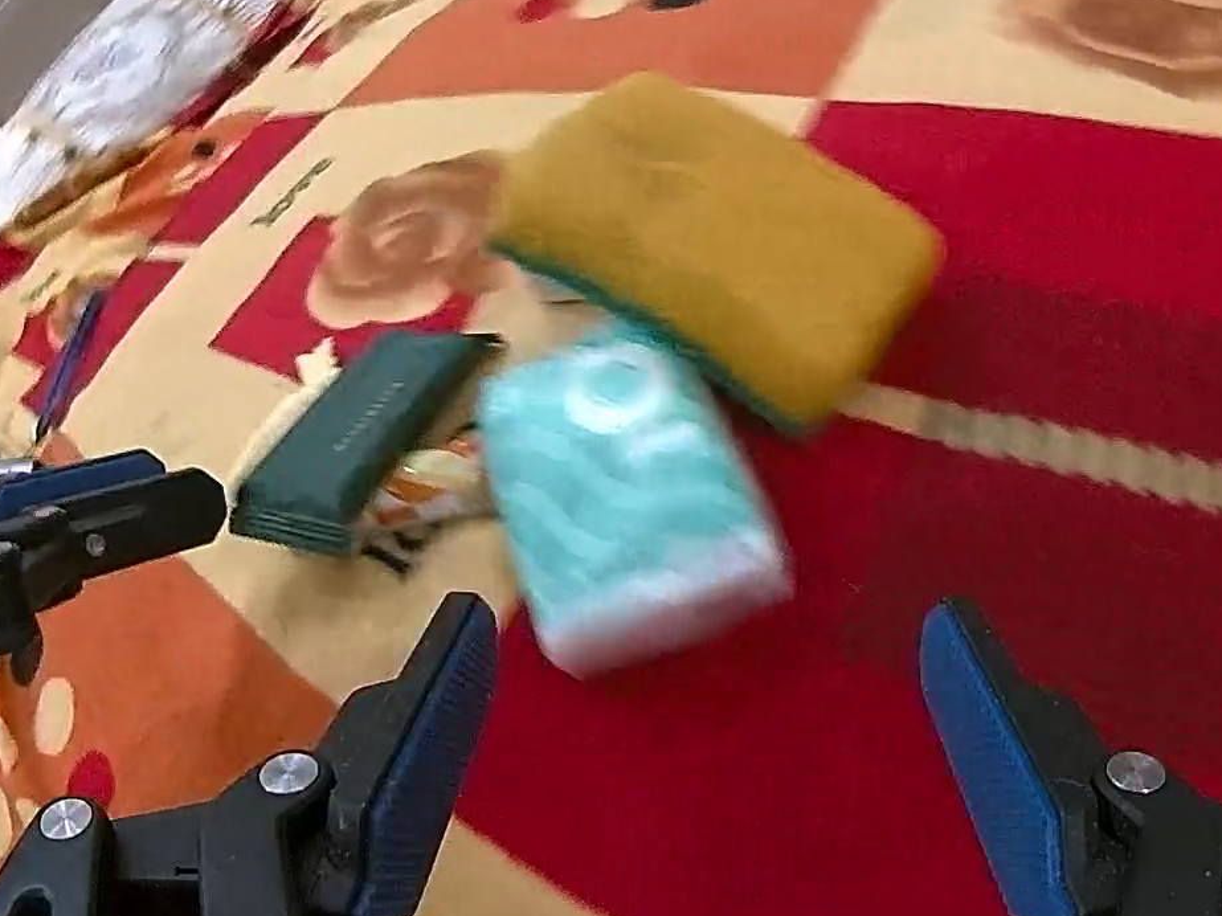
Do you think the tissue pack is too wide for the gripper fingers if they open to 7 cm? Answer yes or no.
No.
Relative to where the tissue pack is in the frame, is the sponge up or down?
Up.
